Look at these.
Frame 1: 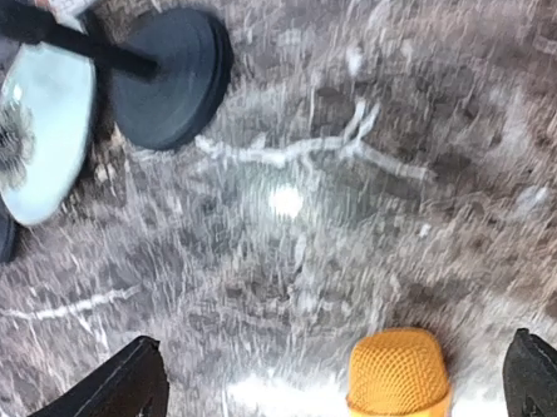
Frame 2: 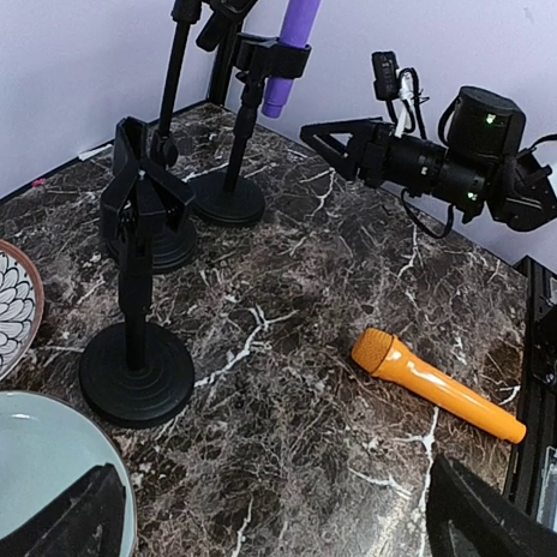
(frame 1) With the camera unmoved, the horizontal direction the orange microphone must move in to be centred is left.
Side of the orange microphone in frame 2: right.
